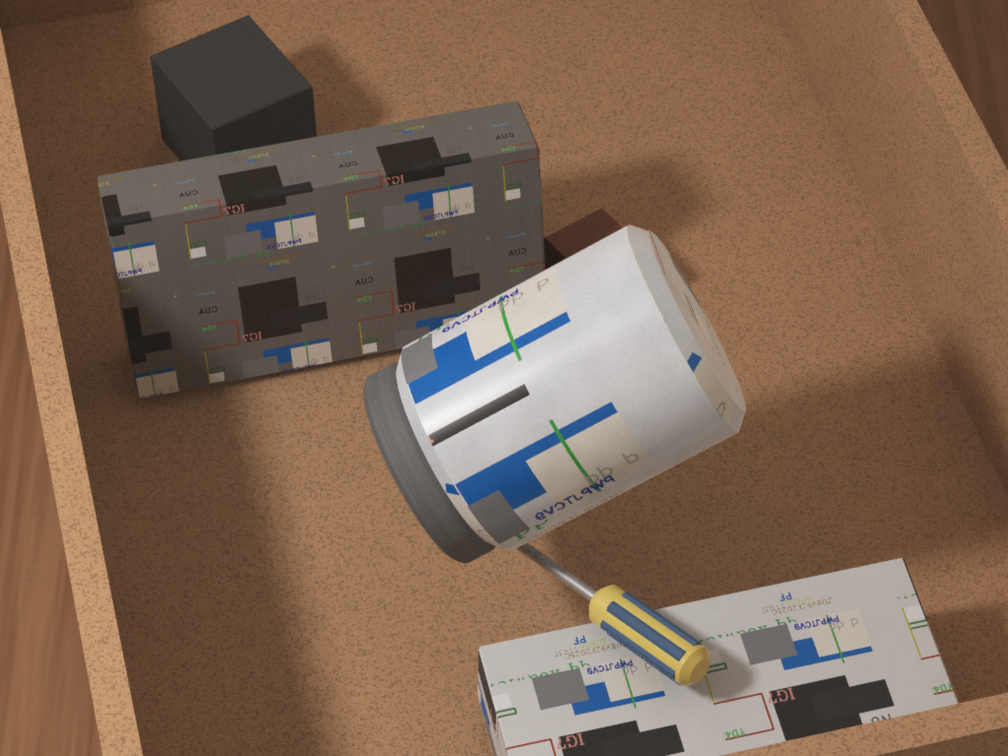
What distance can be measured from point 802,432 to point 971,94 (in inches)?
9.32

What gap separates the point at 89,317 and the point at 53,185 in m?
0.09

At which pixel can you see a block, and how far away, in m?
(229, 94), 1.265 m

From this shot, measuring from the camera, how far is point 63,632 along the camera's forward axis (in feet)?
3.72

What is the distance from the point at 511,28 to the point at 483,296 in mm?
208

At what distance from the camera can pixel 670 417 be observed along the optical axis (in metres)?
1.02

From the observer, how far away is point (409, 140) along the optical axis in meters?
1.18

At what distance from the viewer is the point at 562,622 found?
1.13 m

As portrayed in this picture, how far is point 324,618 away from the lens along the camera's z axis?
1.13 m

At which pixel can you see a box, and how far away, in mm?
(320, 245), 1180 mm

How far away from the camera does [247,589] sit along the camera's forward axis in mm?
1145

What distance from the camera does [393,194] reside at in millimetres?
1173

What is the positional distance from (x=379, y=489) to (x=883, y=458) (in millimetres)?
215

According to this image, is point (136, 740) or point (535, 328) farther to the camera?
point (535, 328)

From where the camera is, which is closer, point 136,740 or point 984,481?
point 136,740

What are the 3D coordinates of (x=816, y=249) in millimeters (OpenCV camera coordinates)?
(142, -58, 1270)

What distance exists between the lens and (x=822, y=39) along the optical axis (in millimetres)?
1310

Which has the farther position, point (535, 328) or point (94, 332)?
point (94, 332)

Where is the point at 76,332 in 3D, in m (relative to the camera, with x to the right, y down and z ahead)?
(-0.190, -0.020, 1.242)
